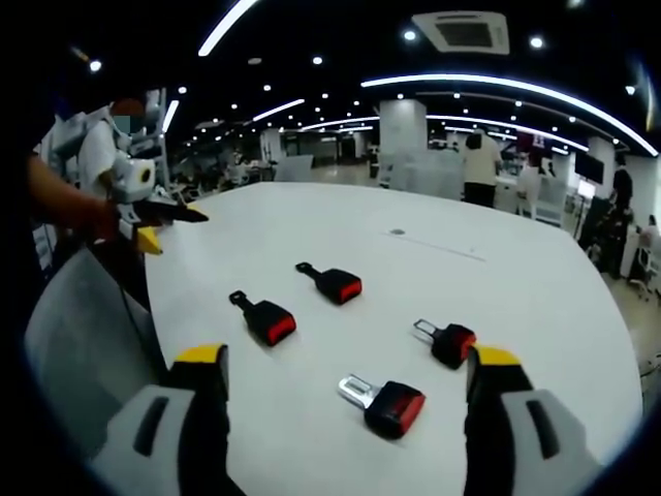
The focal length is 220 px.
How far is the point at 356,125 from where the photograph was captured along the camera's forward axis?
18.501 ft

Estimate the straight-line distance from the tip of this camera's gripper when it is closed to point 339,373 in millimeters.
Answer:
124

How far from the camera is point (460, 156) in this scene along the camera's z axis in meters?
1.042

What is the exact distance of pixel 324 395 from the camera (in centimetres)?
19.7

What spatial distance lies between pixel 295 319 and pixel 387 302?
14.5 cm

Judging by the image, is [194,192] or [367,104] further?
[367,104]

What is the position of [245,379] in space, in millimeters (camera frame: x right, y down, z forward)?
(-111, 151, 210)

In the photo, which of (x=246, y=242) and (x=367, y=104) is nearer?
(x=246, y=242)

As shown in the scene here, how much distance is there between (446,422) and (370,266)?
1.068 feet

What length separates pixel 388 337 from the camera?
27.0 cm

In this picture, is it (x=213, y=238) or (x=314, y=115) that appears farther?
(x=314, y=115)

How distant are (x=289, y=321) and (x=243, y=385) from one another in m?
0.105

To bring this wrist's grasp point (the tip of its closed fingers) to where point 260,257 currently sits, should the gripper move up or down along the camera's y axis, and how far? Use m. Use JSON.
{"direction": "up", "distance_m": 0.050}

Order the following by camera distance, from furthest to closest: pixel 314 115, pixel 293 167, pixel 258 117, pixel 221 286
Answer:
pixel 314 115, pixel 258 117, pixel 293 167, pixel 221 286

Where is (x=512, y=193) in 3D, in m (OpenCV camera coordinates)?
(2.204, -0.750, 2.041)

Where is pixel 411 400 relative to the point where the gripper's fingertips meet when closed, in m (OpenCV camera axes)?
(0.061, 0.072, 0.031)

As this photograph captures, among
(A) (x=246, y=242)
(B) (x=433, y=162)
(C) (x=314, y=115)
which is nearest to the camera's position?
(A) (x=246, y=242)

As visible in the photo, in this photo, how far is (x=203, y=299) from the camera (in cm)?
34.7

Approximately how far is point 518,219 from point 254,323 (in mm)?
1059

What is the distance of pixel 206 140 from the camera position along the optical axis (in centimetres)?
475.2

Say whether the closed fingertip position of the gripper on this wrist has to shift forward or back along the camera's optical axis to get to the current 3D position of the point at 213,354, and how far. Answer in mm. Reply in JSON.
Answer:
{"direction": "back", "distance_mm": 38}

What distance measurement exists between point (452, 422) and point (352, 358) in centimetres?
14.4

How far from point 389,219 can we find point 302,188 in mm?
821

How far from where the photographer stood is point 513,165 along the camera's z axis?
3.646 meters

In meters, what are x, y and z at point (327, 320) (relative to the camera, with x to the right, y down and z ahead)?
(-0.016, 0.098, 0.304)

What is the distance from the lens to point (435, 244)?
517mm

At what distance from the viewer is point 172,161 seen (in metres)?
4.299
